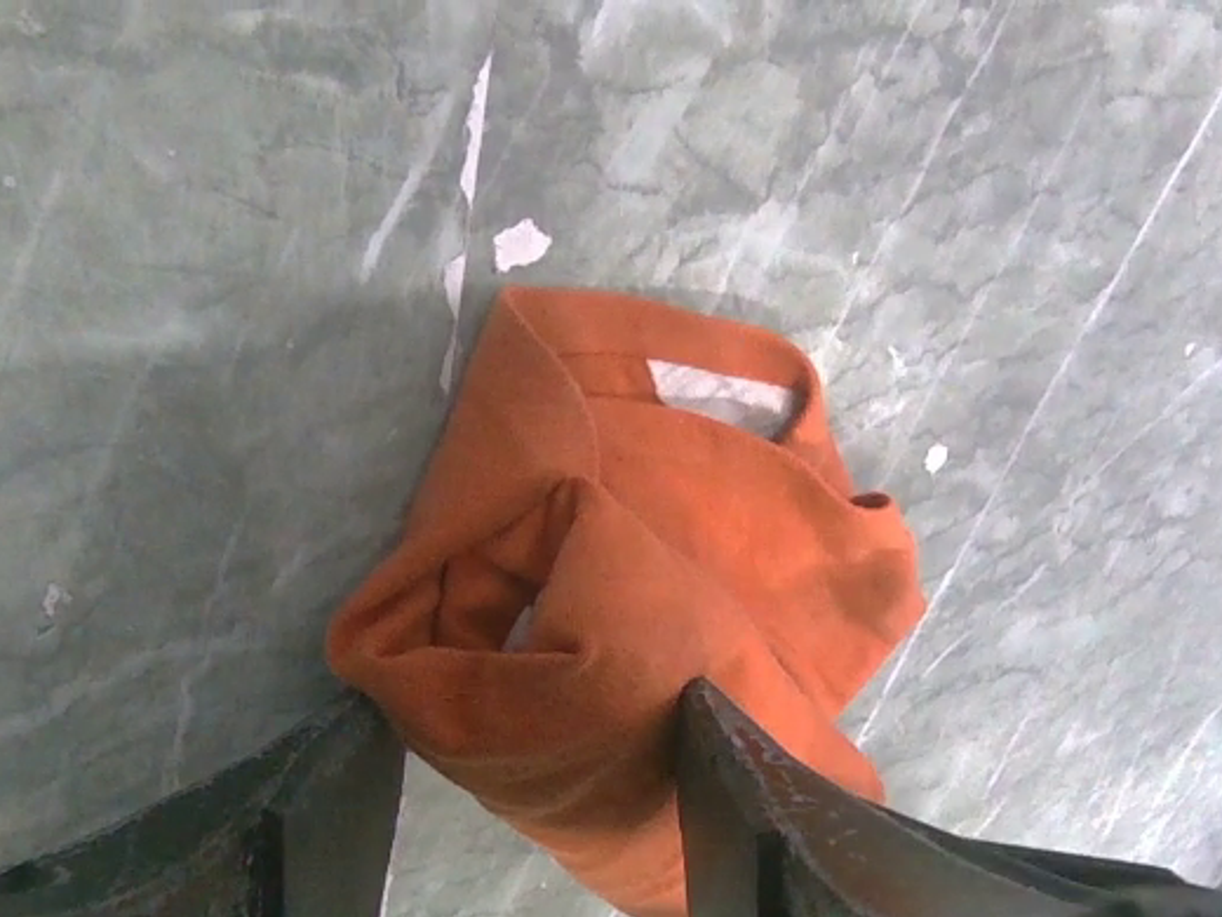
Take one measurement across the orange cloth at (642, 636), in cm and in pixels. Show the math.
Real span ≈ 8.9 cm
Endpoints: (538, 843), (791, 344)
Span in the image = √((791 - 538)² + (843 - 344)²) = 559 px
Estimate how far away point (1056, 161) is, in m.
0.194
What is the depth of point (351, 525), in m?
0.138
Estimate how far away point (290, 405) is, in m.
0.126
